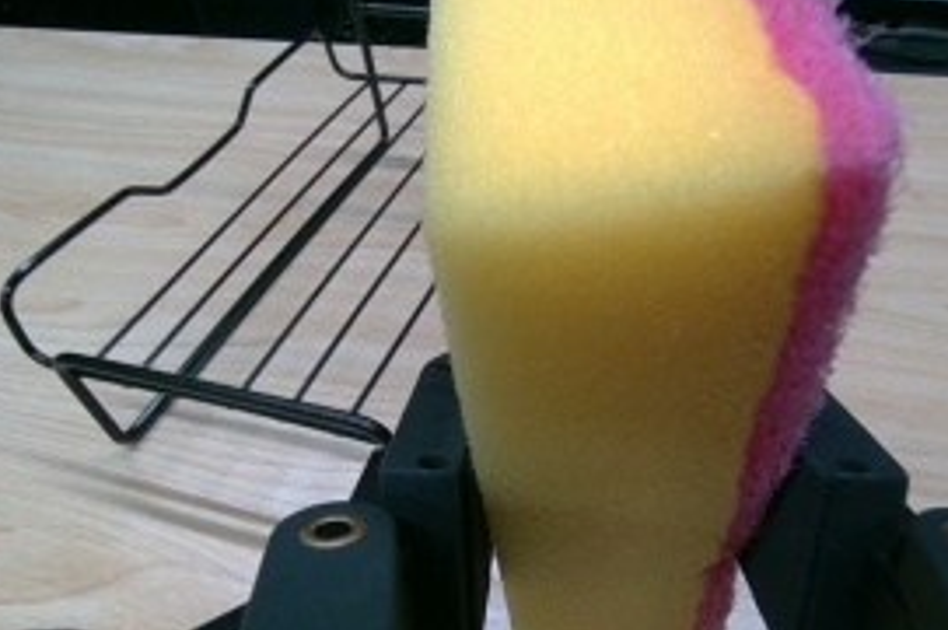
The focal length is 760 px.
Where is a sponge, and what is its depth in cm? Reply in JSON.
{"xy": [666, 124], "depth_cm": 4.2}
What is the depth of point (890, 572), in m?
0.074
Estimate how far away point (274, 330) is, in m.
0.286
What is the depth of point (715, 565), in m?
0.079
